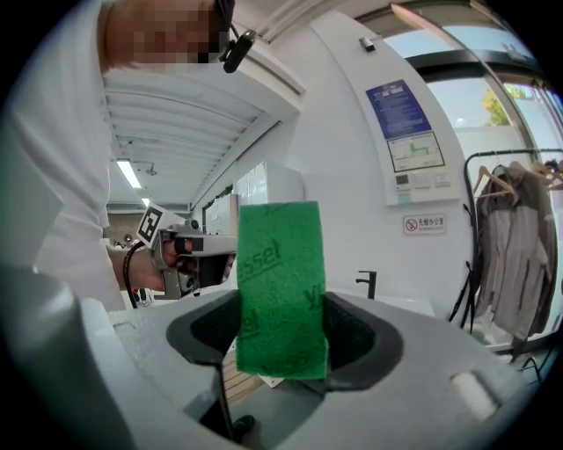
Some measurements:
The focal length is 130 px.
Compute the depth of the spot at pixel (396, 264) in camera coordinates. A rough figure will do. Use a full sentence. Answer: The spot at pixel (396, 264) has a depth from the camera of 25 inches.
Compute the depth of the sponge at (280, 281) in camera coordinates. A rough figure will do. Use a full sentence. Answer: The sponge at (280, 281) has a depth from the camera of 4 inches.
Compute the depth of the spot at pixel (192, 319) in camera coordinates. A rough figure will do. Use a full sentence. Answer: The spot at pixel (192, 319) has a depth from the camera of 2 inches.
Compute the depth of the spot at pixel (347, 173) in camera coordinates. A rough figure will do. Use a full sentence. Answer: The spot at pixel (347, 173) has a depth from the camera of 33 inches.
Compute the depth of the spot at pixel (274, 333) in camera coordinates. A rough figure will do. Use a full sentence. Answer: The spot at pixel (274, 333) has a depth from the camera of 4 inches.
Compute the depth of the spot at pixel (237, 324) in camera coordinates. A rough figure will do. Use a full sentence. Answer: The spot at pixel (237, 324) has a depth from the camera of 4 inches.
